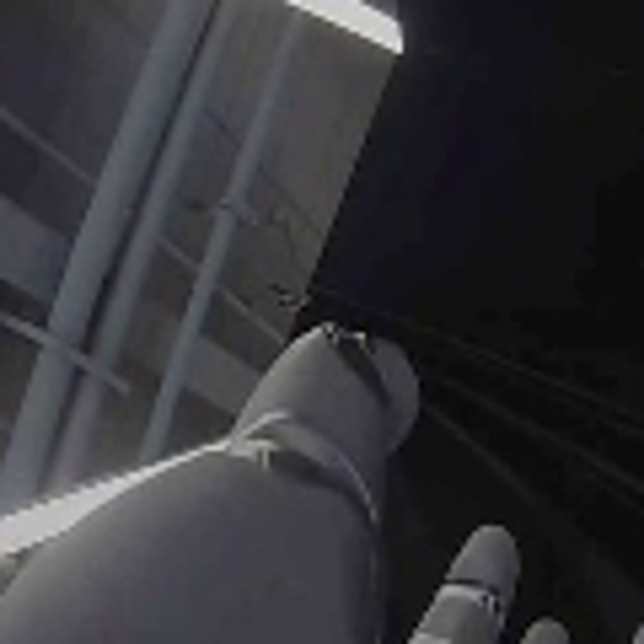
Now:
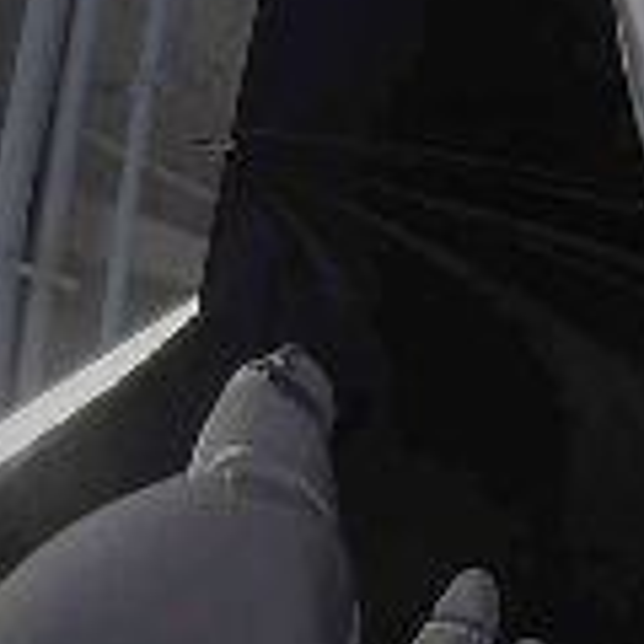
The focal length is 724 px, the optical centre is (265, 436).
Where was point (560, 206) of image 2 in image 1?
[627, 447]
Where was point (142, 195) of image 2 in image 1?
[208, 318]
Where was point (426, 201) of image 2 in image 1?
[492, 409]
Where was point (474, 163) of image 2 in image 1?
[546, 382]
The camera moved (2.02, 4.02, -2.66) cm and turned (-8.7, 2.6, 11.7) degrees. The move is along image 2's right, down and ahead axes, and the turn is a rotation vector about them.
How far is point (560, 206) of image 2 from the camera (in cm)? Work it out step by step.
Match in image 1: (627, 447)
Lens distortion: too large to triangulate
Depth by eye ≈ 112.8 cm
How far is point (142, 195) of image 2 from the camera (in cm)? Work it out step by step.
Match in image 1: (208, 318)
Lens distortion: too large to triangulate
Depth by eye ≈ 281.8 cm
